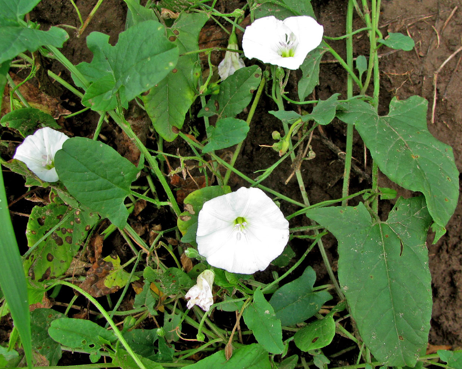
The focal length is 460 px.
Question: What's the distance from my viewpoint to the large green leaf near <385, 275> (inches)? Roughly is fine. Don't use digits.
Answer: Five inches

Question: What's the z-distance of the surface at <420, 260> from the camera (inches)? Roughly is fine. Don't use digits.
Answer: Five inches

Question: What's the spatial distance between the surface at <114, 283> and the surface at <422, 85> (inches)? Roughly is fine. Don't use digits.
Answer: Five inches

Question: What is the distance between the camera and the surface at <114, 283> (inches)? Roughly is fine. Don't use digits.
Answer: Six inches

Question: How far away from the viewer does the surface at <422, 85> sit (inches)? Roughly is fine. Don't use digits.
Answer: Six inches

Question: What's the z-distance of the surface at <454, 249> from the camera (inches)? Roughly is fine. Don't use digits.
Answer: Six inches

